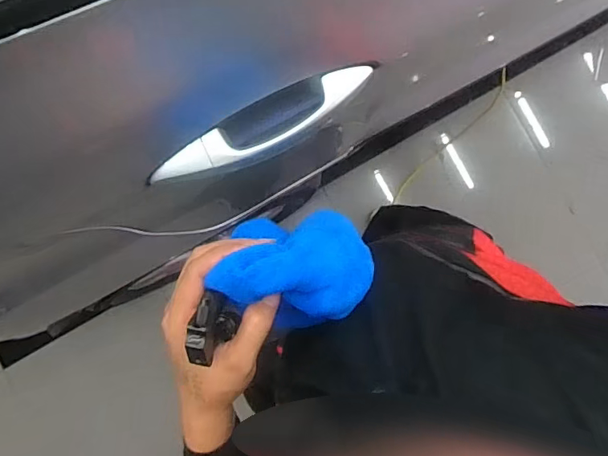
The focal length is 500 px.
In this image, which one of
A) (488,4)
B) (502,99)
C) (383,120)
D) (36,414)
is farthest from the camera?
(36,414)

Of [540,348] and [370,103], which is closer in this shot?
[540,348]

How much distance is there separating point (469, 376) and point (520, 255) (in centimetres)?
125.0

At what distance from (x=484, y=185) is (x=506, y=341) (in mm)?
1242

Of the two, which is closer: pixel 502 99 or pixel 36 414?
pixel 502 99

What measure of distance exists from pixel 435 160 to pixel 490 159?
5.98 inches

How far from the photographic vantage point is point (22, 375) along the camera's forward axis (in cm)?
161.7

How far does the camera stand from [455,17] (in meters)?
0.85

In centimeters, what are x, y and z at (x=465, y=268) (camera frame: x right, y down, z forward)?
(15.3, 3.8, 47.2)

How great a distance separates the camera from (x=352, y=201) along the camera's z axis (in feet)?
4.85

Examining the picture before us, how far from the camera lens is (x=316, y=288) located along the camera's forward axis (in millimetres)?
382

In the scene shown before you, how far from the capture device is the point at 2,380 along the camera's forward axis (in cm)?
156.2

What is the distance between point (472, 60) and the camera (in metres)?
0.88

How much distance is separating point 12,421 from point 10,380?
173 millimetres

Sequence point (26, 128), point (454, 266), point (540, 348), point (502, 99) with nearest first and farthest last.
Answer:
point (540, 348)
point (454, 266)
point (26, 128)
point (502, 99)

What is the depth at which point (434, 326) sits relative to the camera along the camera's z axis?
1.135 ft

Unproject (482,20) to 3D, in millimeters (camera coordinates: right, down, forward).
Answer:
(302, -352, 844)

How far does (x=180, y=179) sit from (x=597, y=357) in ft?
1.23

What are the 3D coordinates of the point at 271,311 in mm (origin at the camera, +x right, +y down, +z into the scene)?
(-25, 64, 381)

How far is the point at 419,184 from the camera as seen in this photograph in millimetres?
1459

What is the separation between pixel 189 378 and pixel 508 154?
125.5 cm

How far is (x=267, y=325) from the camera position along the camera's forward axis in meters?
0.38

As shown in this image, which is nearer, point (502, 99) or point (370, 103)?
point (370, 103)
